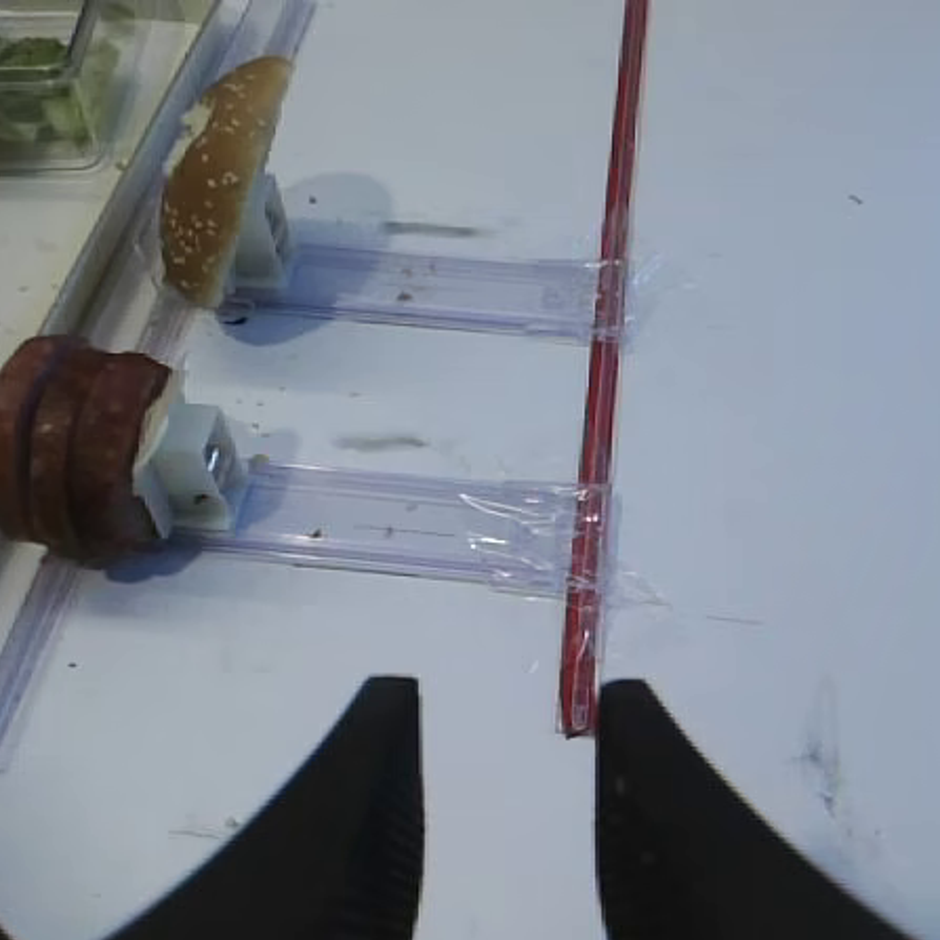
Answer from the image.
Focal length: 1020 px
> left or right of the gripper, the patties? Format: JSON
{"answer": "left"}
> What's the z-distance of the patties from the camera in centimeters? No need to be exact. Format: JSON
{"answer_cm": 29}
